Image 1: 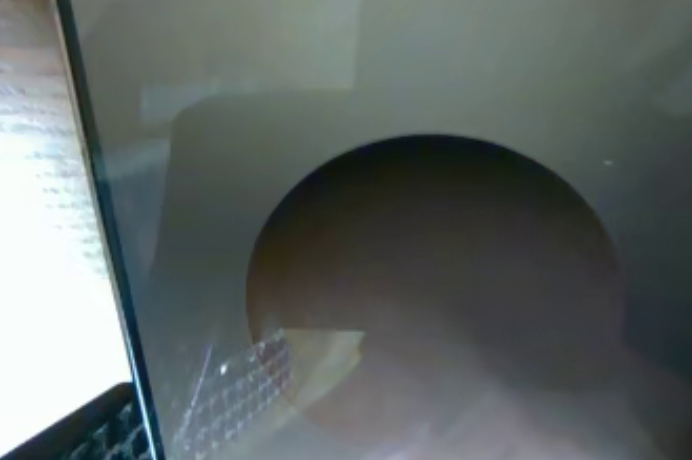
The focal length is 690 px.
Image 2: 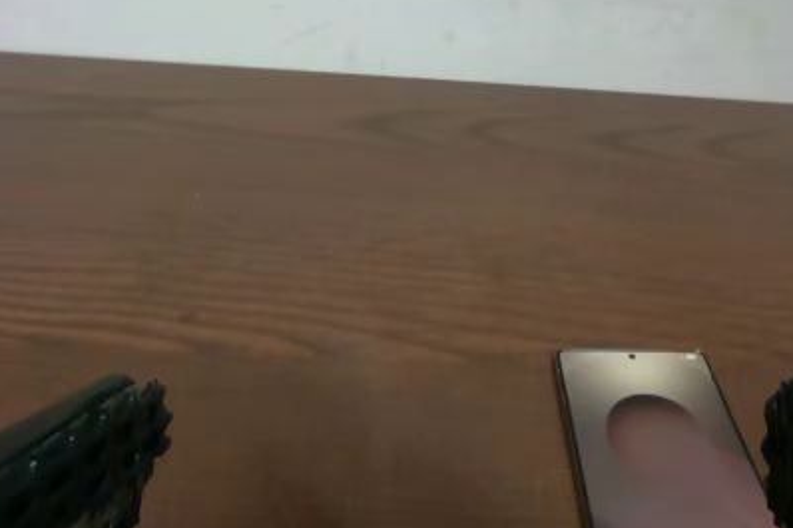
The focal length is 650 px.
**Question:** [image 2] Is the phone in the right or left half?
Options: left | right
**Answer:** right

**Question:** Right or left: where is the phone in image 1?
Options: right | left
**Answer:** right

